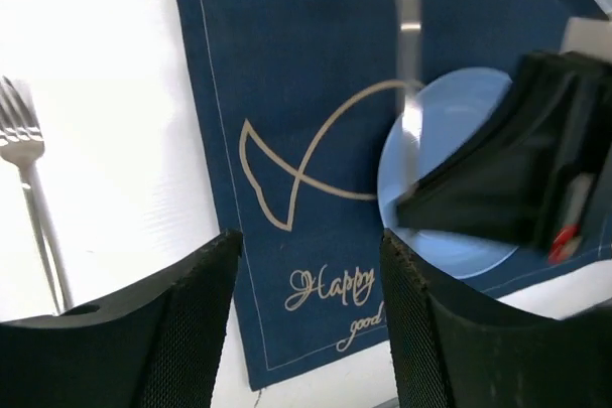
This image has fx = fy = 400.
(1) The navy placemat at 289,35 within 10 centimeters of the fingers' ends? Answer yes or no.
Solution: No.
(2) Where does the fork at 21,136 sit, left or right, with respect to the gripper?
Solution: Left.
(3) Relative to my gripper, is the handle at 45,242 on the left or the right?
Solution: Left.
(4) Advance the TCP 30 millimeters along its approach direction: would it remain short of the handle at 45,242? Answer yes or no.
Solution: Yes.
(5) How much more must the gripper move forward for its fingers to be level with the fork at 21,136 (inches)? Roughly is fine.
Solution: 4 inches.
